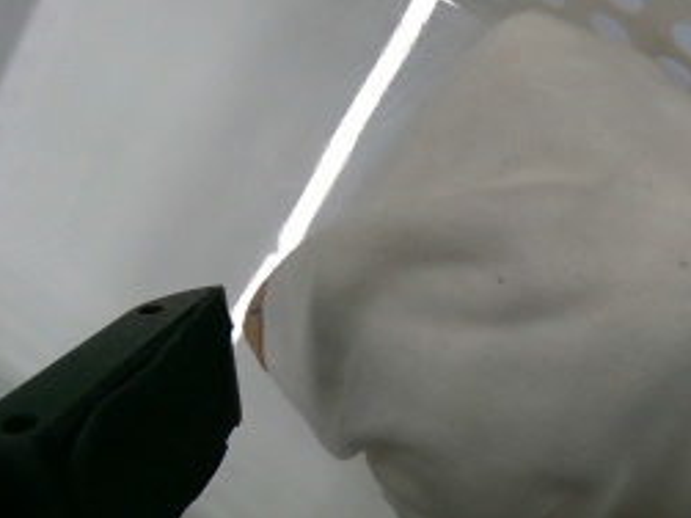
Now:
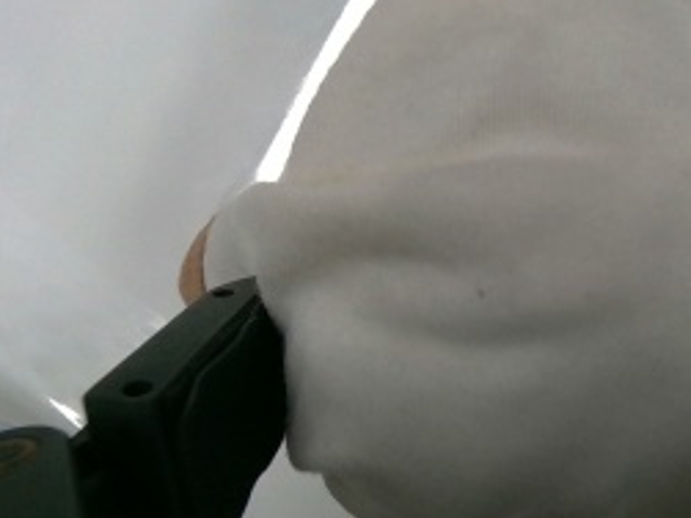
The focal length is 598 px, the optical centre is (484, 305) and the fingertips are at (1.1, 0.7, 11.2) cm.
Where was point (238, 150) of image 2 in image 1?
[267, 214]
